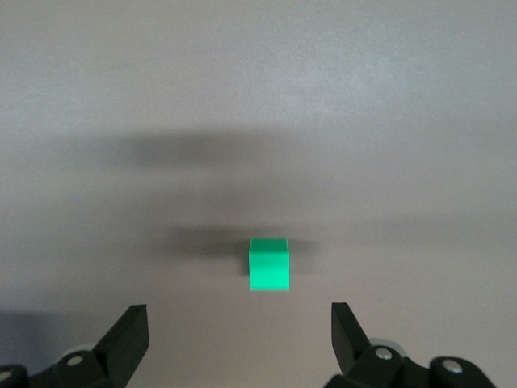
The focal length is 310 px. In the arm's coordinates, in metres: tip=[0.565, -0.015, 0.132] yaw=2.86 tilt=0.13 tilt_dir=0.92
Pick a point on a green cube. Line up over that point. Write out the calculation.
Green cube: at (268, 263)
Where the gripper would land: (254, 226)
Offset right in the picture ~ 0.014 m
Offset up in the picture ~ -0.022 m
Picture right, in the arm's axes = (cos(yaw), sin(yaw)) = (cos(2.86), sin(2.86)) = (-0.961, 0.278)
Picture up, in the arm's axes = (-sin(yaw), cos(yaw)) = (-0.278, -0.961)
Move = offset right * picture right + offset up * picture up = 0.014 * (-0.961, 0.278) + (-0.022) * (-0.278, -0.961) = (-0.007, 0.025) m
Target = tip + move = (0.565, -0.015) + (-0.007, 0.025) = (0.558, 0.010) m
Distance to move = sqrt((-0.007)**2 + 0.025**2) = 0.026 m
Lined up before the move (within 0.02 m)? 0.026 >= 0.02, so no
